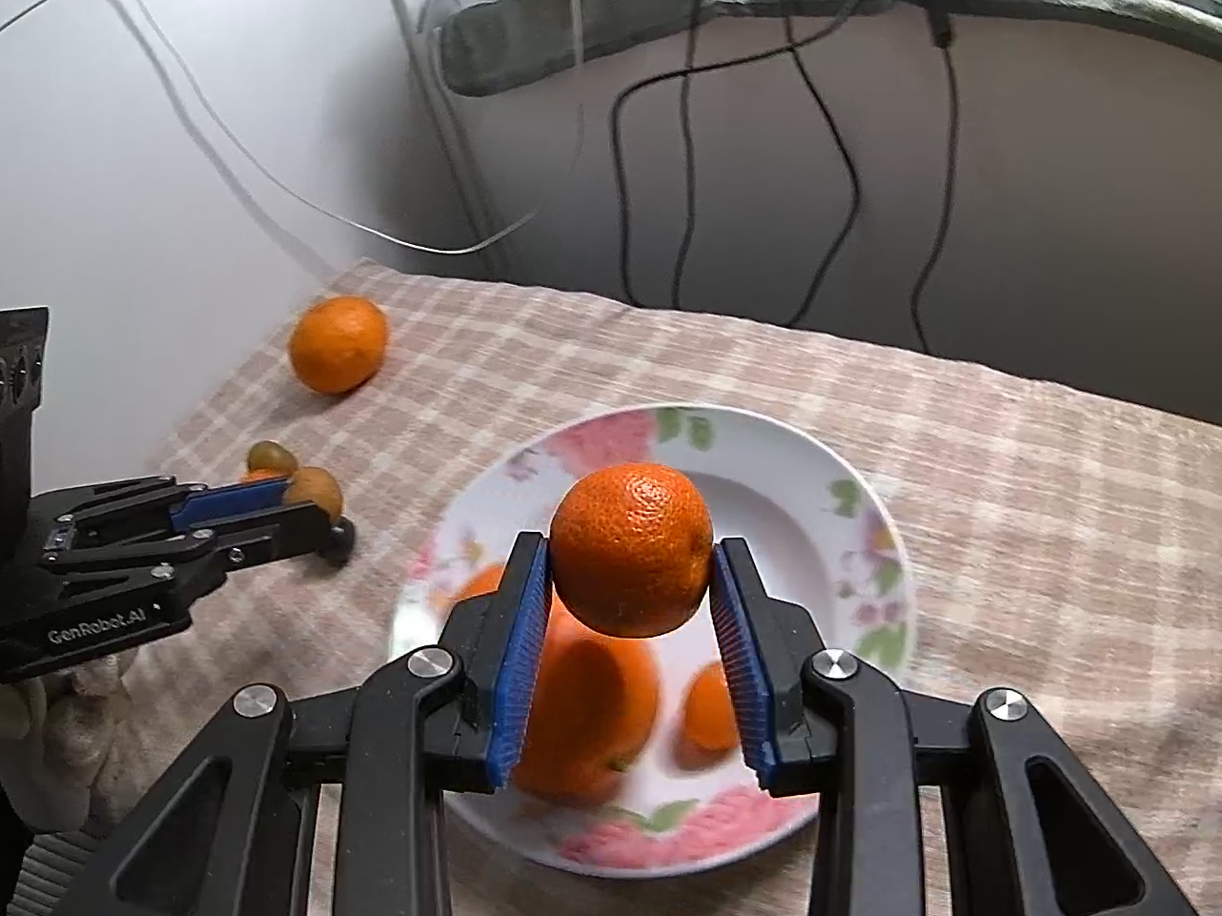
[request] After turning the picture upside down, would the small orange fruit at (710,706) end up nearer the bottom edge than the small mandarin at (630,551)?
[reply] No.
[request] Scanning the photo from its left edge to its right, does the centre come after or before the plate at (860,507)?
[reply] Before.
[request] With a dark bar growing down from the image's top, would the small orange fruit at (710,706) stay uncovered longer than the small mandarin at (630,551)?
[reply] Yes.
